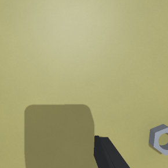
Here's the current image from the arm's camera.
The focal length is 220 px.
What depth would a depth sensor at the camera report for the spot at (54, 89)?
12.1 cm

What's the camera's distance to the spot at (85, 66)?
12.2 cm

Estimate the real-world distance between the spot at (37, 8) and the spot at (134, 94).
7.1 cm

